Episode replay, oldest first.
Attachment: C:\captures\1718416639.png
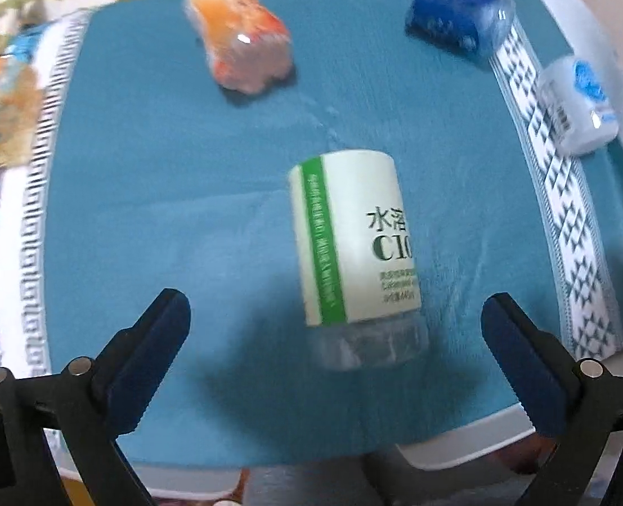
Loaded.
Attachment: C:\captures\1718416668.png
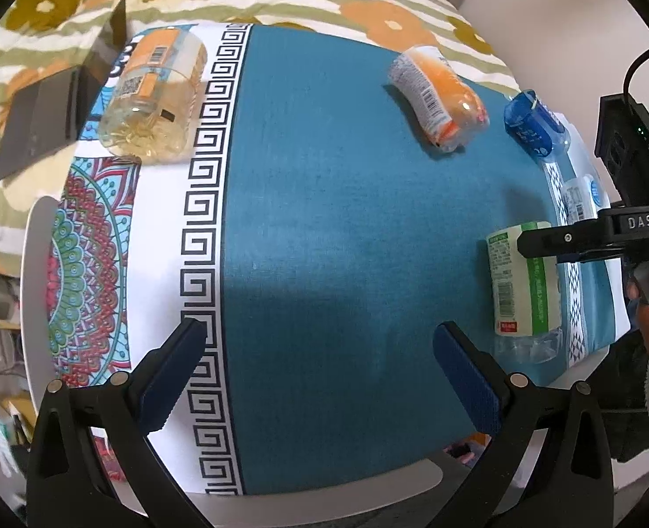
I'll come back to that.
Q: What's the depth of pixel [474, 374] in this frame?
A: Roughly 0.076 metres
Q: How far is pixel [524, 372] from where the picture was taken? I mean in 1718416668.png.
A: Roughly 0.209 metres
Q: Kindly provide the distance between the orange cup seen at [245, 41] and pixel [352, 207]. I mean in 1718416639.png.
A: Roughly 0.126 metres
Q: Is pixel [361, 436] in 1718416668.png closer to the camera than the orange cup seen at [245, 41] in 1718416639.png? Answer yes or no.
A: Yes
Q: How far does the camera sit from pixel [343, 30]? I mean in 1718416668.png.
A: Roughly 0.448 metres
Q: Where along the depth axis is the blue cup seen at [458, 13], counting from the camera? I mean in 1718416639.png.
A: Roughly 0.207 metres
